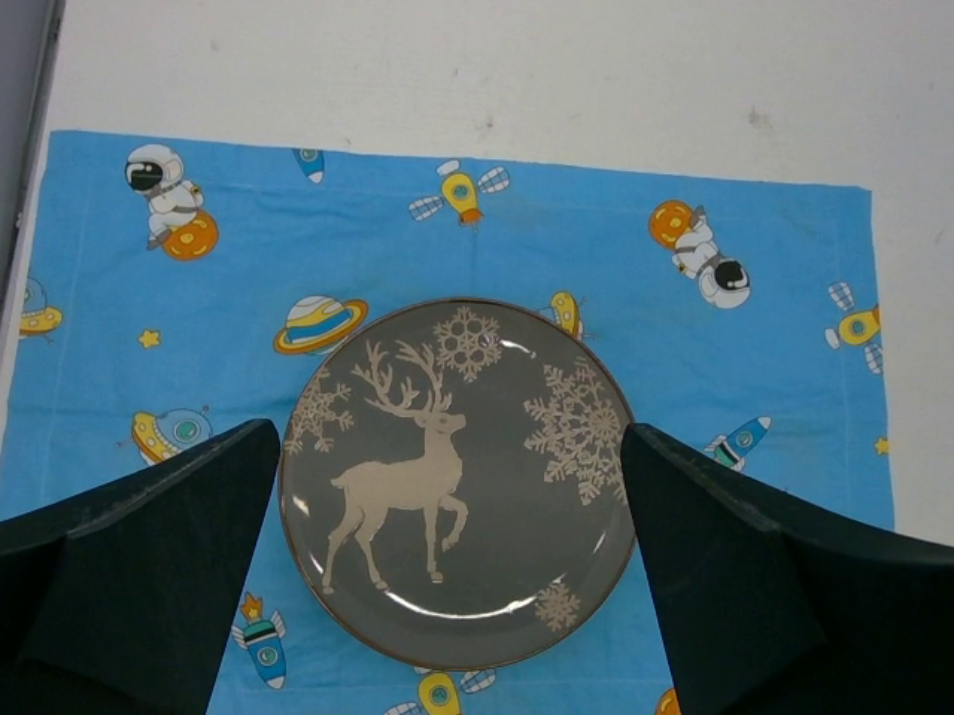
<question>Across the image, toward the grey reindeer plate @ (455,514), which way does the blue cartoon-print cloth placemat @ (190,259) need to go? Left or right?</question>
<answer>Right.</answer>
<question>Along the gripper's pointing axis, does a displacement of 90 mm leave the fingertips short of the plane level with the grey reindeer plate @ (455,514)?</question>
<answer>No.</answer>
